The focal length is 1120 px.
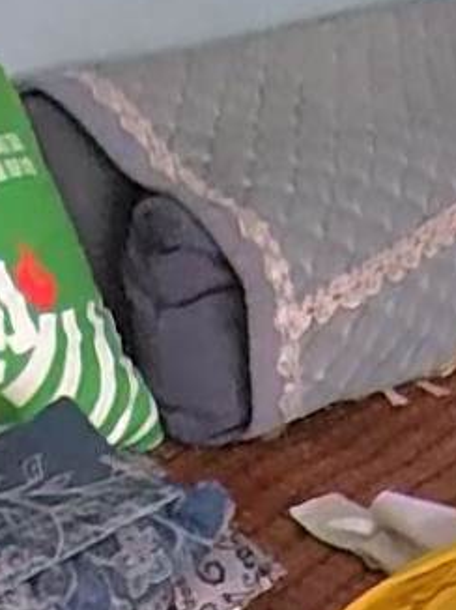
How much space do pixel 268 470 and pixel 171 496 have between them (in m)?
0.312

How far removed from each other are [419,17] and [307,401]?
28.35 inches

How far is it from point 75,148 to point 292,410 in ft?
0.979

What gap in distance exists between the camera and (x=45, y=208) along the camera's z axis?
2.997 ft

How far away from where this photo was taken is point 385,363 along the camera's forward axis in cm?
109.2

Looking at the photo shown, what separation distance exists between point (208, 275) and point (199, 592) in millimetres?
335

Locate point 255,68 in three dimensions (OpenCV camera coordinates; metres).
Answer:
(0.027, -0.232, 1.137)

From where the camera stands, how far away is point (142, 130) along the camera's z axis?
1013 millimetres

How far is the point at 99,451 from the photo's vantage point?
27.38 inches

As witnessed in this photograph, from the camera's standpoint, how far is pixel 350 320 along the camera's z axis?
100.3 centimetres

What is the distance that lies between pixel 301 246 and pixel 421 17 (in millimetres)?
673

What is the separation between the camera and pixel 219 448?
974mm

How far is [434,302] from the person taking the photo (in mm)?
1132

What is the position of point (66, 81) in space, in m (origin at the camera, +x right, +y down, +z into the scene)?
(-0.145, -0.198, 1.032)

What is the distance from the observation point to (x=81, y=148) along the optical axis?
3.283 ft

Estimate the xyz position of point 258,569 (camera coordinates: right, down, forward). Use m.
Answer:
(0.020, 0.172, 0.711)

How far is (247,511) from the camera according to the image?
2.922 feet

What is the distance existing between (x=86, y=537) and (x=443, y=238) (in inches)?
24.44
